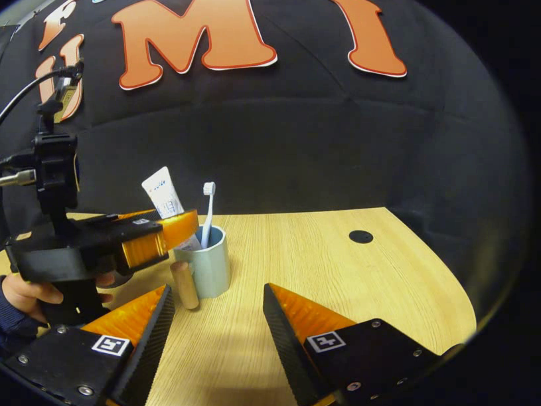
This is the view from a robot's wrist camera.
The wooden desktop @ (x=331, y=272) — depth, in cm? 29.6
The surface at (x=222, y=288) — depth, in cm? 25.2
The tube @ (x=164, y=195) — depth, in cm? 24.3
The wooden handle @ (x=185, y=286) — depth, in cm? 20.2
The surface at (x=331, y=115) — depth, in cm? 38.3
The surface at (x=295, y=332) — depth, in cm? 8.8
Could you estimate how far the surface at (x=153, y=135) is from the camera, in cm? 39.8
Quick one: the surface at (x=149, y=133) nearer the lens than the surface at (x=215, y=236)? Nope.
